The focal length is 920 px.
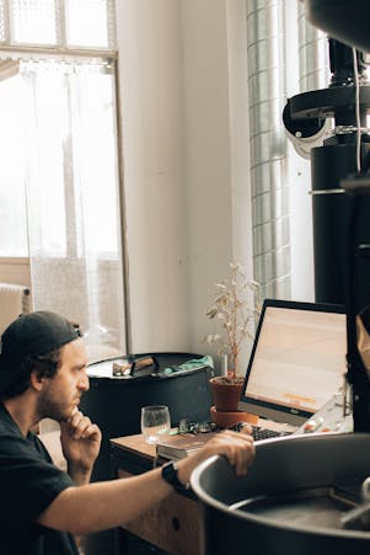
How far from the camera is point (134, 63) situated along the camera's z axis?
424cm

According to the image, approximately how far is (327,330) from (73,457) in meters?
0.75

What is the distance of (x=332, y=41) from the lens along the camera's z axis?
2959mm

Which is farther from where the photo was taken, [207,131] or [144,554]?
[207,131]

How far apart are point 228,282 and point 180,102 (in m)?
0.92

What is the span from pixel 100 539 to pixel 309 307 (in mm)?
1415

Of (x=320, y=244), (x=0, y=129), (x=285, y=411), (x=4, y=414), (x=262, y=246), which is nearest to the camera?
(x=4, y=414)

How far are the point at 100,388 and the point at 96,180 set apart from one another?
3.91 ft

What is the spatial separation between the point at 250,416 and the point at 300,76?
1741mm

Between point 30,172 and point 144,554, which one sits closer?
point 144,554

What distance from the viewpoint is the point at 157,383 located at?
344 centimetres

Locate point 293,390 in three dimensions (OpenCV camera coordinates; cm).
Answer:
(30, 31, 250)

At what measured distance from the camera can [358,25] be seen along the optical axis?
115 centimetres

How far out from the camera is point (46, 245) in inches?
168

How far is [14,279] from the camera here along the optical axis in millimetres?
6521

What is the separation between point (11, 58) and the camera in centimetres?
402

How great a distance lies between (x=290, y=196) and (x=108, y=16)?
3.78ft

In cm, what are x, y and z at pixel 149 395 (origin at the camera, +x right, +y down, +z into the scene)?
(-13, 44, 342)

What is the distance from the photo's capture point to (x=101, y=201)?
14.0ft

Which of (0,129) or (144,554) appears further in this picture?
(0,129)

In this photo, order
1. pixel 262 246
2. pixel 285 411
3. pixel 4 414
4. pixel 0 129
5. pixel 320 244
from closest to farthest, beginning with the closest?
pixel 4 414 < pixel 285 411 < pixel 320 244 < pixel 262 246 < pixel 0 129

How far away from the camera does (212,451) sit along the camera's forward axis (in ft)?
4.42

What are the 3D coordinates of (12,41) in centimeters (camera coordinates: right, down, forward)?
(-74, -101, 394)
